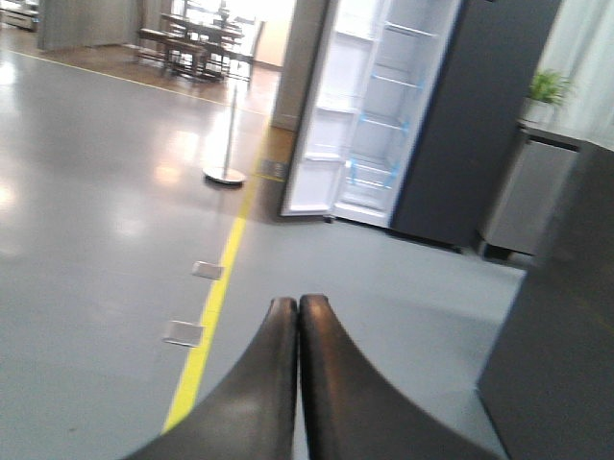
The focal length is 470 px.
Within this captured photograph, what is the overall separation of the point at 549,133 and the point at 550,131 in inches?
2.61

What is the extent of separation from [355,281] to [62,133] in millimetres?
2284

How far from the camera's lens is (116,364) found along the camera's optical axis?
4.492 ft

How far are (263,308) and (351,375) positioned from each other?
1765 mm

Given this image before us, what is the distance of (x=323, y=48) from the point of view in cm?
224.0

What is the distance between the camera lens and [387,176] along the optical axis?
284.7cm

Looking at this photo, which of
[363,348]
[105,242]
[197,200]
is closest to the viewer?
[363,348]

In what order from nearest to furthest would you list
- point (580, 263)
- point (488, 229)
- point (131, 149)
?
point (580, 263) → point (488, 229) → point (131, 149)

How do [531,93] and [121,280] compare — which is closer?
[121,280]

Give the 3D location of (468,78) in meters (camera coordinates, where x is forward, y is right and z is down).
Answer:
(2.500, 0.848, -0.800)

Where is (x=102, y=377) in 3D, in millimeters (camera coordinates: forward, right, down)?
(1314, -559, 404)

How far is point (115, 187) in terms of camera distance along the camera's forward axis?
8.322 ft

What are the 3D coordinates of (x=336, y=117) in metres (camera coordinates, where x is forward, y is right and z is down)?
(2.469, 0.155, -0.589)

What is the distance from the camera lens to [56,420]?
3.795ft

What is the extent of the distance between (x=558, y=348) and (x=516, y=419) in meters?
0.274

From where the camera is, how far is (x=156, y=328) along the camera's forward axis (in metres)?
1.552

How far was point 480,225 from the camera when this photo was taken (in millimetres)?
3024

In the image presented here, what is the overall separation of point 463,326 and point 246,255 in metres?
0.994

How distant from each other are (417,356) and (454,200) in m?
1.252

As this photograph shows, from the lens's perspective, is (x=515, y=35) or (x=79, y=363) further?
(x=515, y=35)

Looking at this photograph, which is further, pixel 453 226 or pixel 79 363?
pixel 453 226

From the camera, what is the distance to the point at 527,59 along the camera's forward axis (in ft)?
8.100

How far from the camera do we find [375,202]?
2917 millimetres
